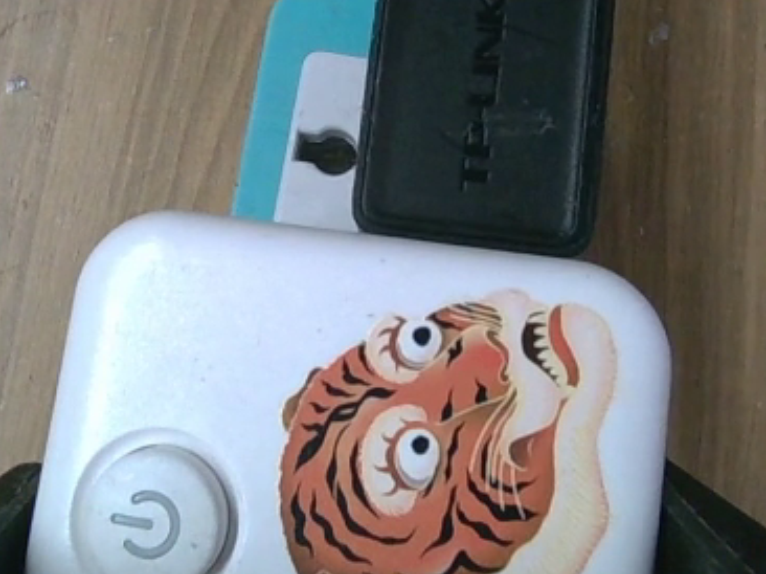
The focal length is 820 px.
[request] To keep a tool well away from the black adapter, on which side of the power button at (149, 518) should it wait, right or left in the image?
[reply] left
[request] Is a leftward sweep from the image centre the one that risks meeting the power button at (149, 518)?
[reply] yes
